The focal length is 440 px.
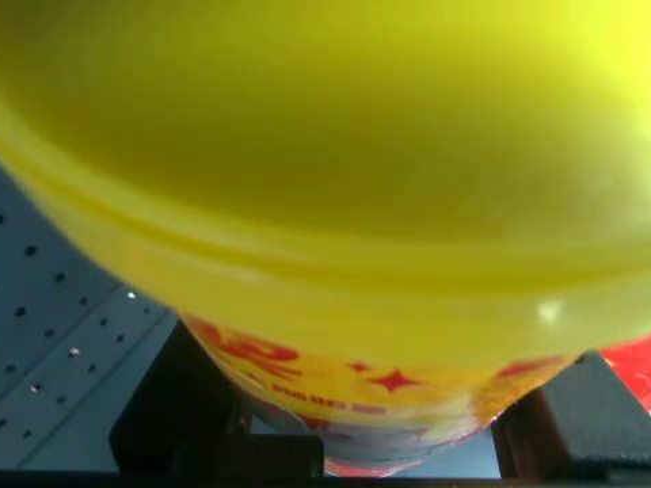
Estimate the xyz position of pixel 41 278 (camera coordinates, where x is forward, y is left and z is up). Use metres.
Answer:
(0.235, 0.150, -0.018)

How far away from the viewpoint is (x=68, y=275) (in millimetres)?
247

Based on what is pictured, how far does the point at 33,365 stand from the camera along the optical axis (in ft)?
0.83

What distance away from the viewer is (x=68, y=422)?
0.28 metres

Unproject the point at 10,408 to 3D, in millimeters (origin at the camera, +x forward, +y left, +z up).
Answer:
(251, 179, -94)

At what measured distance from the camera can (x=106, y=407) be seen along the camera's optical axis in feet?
0.95

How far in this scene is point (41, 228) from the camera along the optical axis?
8.88 inches

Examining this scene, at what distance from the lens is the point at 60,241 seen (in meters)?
0.23

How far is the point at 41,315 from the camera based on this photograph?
24.3cm

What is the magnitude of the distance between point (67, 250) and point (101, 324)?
0.206 feet

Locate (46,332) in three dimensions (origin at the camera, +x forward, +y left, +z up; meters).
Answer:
(0.253, 0.159, -0.051)

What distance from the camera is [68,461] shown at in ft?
0.89

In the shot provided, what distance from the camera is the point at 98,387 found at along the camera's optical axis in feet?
0.97
